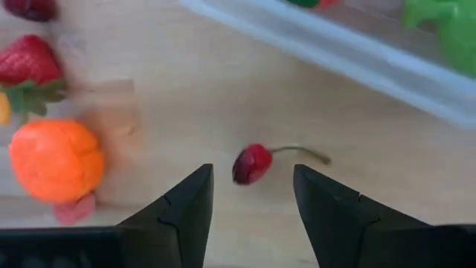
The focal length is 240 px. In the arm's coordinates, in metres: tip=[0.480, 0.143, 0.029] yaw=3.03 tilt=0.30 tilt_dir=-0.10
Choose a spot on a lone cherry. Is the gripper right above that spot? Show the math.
Lone cherry: pixel (253, 163)
Where the gripper would land: (267, 159)
Error right in the image ≈ -0.007 m
Error up in the image ≈ -0.001 m
Image right, in the arm's axes = (cos(yaw), sin(yaw)) = (cos(3.03), sin(3.03)) = (-0.994, 0.111)
Image up, in the arm's axes = (-sin(yaw), cos(yaw)) = (-0.111, -0.994)
Move = error right · image right + error up · image up = -0.007 · (-0.994, 0.111) + (-0.001) · (-0.111, -0.994) = (0.007, 0.000) m
Goal = tip + move = (0.480, 0.143) + (0.007, 0.000) = (0.487, 0.143) m
Length of the move = √(0.007² + 0.000²) = 0.007 m
Lined up (within 0.02 m)? 0.007 < 0.02, so yes
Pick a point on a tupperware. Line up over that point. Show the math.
Tupperware: pixel (335, 45)
Where the gripper would land: (267, 159)
Error right in the image ≈ 0.026 m
Error up in the image ≈ 0.055 m
Image right, in the arm's axes = (cos(yaw), sin(yaw)) = (cos(3.03), sin(3.03)) = (-0.994, 0.111)
Image up, in the arm's axes = (-sin(yaw), cos(yaw)) = (-0.111, -0.994)
Move = error right · image right + error up · image up = 0.026 · (-0.994, 0.111) + 0.055 · (-0.111, -0.994) = (-0.032, -0.052) m
Goal = tip + move = (0.480, 0.143) + (-0.032, -0.052) = (0.448, 0.091) m
Length of the move = √((-0.032)² + (-0.052)²) = 0.061 m
Lined up before the move (within 0.02 m)? 0.061 ≥ 0.02, so no
